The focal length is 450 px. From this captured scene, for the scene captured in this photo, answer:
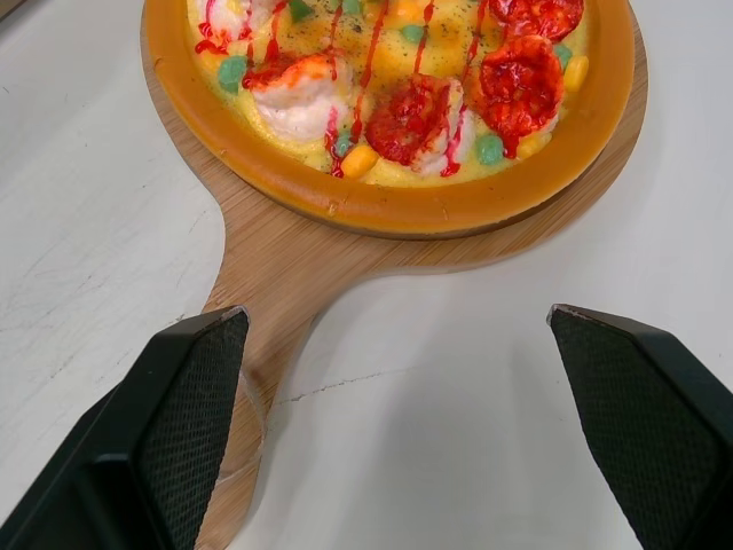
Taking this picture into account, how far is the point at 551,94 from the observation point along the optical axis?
5.75 inches

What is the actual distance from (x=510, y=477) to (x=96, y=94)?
202 mm

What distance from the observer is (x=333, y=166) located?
14.5 centimetres

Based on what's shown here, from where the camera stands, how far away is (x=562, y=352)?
0.330 feet

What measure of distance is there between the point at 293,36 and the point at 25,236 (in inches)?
4.54

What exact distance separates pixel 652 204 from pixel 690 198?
0.049 feet

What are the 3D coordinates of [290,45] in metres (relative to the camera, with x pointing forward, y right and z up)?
(0.155, -0.027, 0.081)

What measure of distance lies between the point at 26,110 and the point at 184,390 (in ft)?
0.529

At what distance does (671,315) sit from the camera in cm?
15.4

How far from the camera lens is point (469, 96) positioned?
0.155 m

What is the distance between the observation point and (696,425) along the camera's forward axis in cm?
6.0

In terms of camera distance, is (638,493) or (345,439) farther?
(345,439)

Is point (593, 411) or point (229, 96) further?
point (229, 96)

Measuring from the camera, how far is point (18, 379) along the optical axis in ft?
0.450

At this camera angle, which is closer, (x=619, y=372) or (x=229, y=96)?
(x=619, y=372)

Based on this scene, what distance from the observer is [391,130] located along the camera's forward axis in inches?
5.63

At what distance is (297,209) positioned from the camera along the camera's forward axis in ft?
0.461

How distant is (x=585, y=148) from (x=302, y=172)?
9.5 centimetres

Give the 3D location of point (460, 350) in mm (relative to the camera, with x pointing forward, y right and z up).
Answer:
(151, 31, -24)

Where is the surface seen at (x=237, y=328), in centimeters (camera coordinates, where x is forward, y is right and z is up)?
(9.8, -2.8, -1.1)

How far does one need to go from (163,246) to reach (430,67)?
0.113 m
